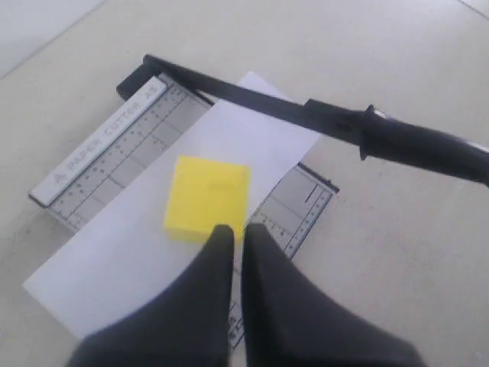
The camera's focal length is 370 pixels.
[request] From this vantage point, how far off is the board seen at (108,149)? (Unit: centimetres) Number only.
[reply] 35.0
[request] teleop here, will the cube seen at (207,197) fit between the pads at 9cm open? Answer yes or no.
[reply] yes
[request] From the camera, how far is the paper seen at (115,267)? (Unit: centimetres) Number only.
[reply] 31.3
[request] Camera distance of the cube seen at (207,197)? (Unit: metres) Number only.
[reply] 0.294
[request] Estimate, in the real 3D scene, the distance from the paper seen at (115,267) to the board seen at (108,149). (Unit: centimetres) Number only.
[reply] 10.8
